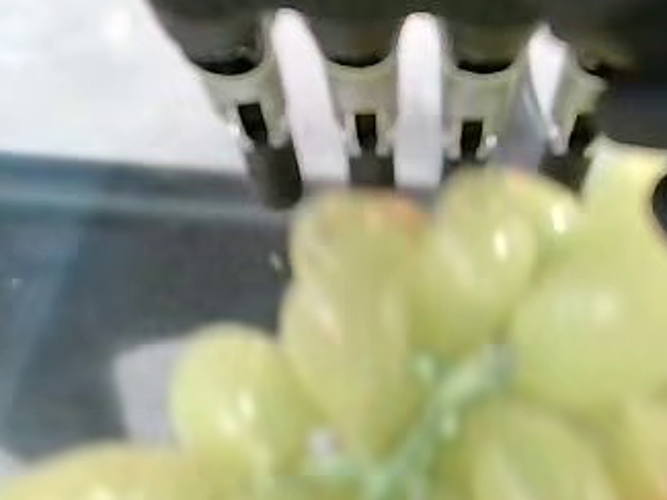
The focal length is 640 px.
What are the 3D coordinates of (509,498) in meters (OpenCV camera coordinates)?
(0.024, 0.034, 0.082)

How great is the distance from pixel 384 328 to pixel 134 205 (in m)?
0.185

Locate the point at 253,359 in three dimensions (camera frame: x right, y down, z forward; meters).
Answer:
(-0.013, 0.018, 0.104)

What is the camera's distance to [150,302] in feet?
0.766

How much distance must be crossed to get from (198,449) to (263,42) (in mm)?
65

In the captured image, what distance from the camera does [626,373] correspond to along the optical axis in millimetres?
91

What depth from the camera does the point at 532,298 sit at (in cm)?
9.6

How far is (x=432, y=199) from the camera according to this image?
24.4 cm

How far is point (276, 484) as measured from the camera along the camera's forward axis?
9.0 centimetres

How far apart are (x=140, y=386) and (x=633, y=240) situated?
165mm

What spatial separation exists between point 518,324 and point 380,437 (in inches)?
1.08

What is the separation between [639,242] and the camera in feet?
0.316

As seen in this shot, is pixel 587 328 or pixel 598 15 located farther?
pixel 587 328

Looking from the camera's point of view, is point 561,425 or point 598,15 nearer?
point 598,15

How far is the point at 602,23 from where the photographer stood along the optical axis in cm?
5.8

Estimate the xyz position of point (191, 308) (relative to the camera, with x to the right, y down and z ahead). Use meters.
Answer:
(-0.048, 0.021, 0.229)

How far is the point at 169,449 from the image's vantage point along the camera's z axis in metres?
0.098

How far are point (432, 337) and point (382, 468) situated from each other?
2.2 cm

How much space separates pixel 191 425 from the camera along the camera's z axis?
0.325 ft

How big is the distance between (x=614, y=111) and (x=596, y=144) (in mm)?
53
